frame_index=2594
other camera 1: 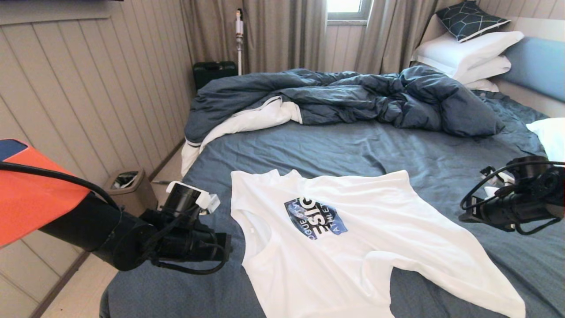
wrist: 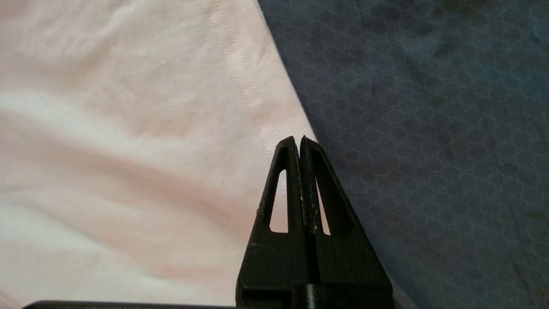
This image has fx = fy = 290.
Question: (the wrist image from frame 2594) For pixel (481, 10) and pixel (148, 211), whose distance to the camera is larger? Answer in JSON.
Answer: {"answer": "pixel (148, 211)"}

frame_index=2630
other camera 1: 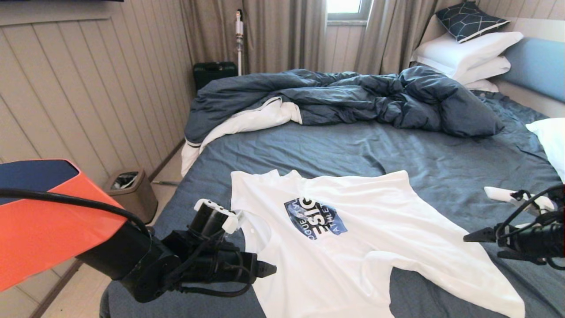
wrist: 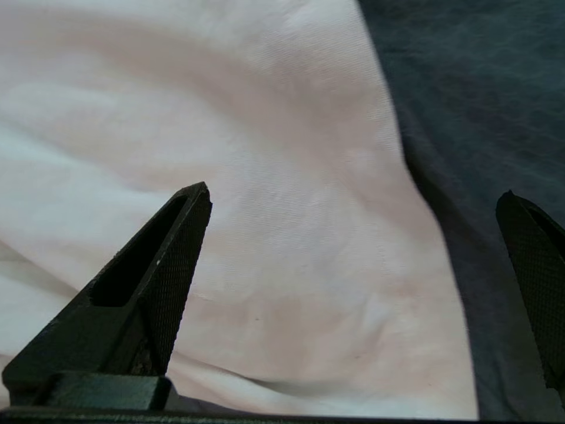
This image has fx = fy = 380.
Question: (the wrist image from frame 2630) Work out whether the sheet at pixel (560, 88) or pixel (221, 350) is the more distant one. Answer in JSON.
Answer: {"answer": "pixel (221, 350)"}

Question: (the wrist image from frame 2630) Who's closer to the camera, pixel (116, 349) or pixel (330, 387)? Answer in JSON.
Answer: {"answer": "pixel (116, 349)"}

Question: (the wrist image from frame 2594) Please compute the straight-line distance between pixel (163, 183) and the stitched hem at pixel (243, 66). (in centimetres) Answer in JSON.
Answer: {"answer_cm": 7.8}

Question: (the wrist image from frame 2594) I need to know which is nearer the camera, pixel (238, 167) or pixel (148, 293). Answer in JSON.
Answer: {"answer": "pixel (238, 167)"}

